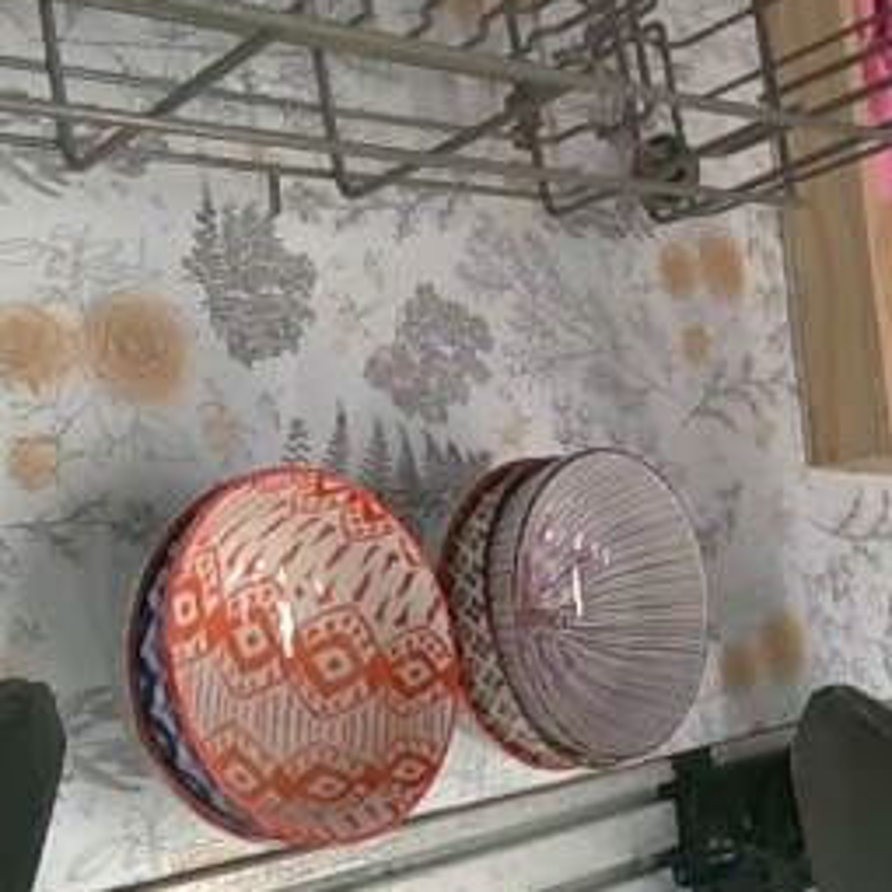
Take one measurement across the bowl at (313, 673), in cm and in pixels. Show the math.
Physical span ≈ 11.6 cm
Edge pixels: (309, 470), (309, 841)
Span in the image = 841 − 470 = 371 px
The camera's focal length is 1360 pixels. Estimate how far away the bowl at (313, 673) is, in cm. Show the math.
Depth = focal length × physical span / span in the image = 1360 × 11.6 / 371 = 42.5 cm
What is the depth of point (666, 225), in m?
0.69
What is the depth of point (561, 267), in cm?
63.1
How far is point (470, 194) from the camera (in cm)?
59.7
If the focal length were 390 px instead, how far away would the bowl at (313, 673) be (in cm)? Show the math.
Depth = focal length × physical span / span in the image = 390 × 11.6 / 371 = 12.2 cm
